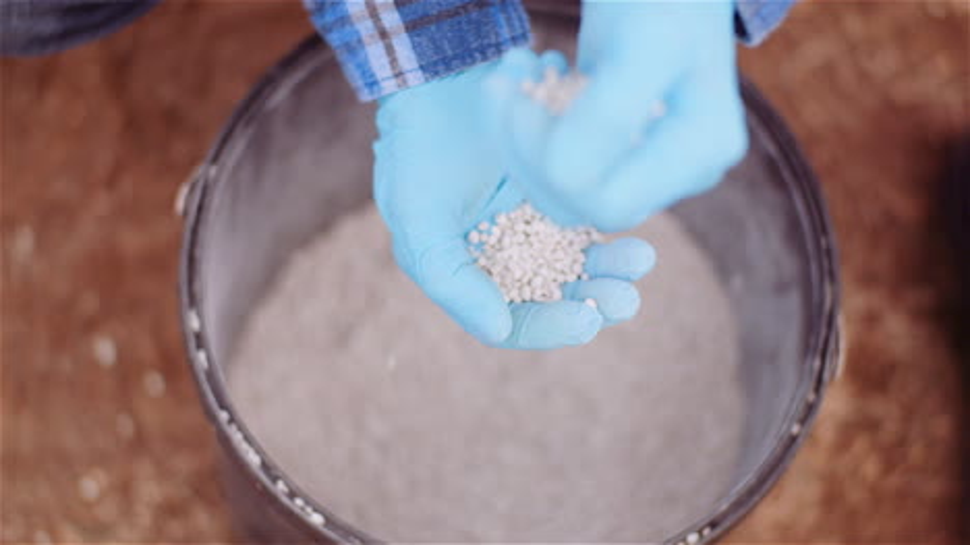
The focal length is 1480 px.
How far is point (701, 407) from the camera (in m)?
0.92
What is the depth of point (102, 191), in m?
1.06
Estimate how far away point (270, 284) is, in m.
0.96
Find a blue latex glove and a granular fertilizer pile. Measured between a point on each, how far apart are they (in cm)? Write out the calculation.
Blue latex glove: at (469, 193), depth ≈ 81.1 cm
Granular fertilizer pile: at (531, 253), depth ≈ 79.9 cm
Difference across the image ≈ 4.7 cm
Depth difference = 81.1 − 79.9 = 1.2 cm
Straight-line distance = √(difference across the image² + depth difference²) = √(4.7² + 1.2²) = 4.9 cm
